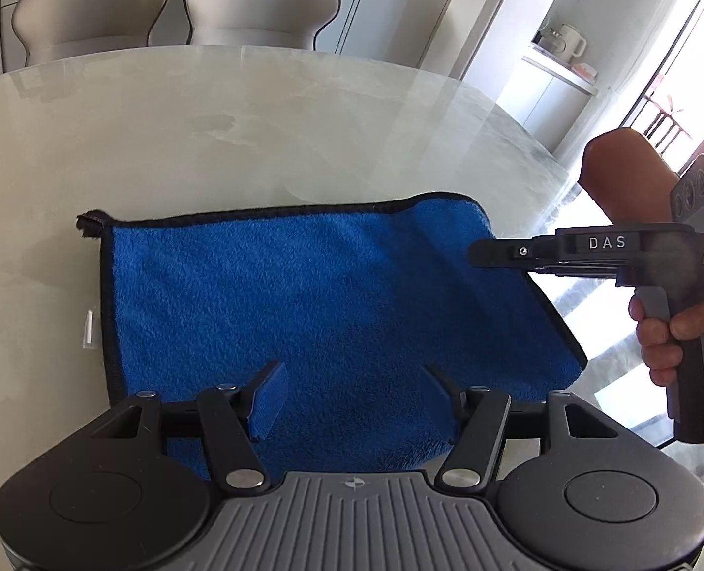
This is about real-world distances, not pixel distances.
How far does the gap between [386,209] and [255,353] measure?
0.156 metres

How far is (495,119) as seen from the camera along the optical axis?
569 mm

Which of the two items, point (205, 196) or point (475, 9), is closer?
point (205, 196)

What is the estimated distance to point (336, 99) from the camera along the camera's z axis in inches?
16.05

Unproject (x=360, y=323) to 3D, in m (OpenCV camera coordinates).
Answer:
(0.005, 0.022, 0.209)

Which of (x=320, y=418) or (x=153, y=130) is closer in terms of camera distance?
(x=320, y=418)

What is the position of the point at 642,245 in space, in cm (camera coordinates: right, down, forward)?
(15.0, -2.1, 14.5)

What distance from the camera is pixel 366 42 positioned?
1.195m

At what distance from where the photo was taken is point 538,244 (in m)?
0.198

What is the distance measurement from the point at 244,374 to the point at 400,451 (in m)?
0.085

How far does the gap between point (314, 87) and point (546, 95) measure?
182.9 cm

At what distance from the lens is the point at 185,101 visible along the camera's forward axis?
1.049ft

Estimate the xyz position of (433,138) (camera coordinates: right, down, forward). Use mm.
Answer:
(100, -182, 421)

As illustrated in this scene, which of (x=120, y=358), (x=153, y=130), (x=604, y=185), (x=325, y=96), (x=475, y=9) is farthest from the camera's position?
(x=475, y=9)

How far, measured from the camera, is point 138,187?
0.233 metres

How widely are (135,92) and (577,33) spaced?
2.491 m

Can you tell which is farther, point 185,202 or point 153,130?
point 153,130

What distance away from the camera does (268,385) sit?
0.116 m

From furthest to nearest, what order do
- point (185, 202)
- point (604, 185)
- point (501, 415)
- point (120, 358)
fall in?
point (604, 185) > point (185, 202) > point (120, 358) > point (501, 415)

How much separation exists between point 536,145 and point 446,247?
1.498 feet

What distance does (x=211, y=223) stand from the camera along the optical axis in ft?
0.723

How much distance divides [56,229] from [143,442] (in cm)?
21.4

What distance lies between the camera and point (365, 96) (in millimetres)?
441
